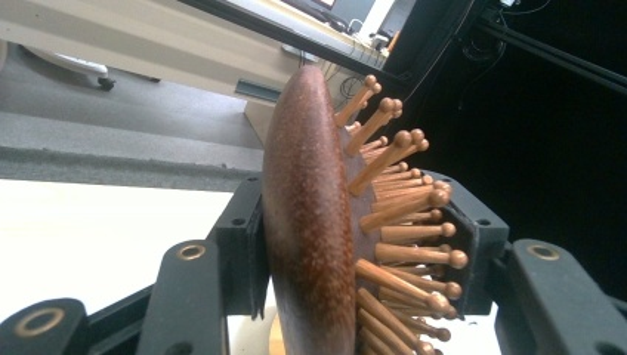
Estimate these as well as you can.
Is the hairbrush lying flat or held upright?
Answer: The hairbrush is held upright.
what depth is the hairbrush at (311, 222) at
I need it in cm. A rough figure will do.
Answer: The depth is 7 centimetres.
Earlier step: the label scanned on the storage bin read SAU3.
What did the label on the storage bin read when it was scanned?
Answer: The storage bin's label read SAU3.
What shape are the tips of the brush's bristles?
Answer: Small round balls
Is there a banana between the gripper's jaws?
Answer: No, the gripper's jaws are around a wooden hairbrush.
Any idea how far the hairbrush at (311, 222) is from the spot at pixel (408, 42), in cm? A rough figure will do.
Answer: About 133 centimetres, straight-line.
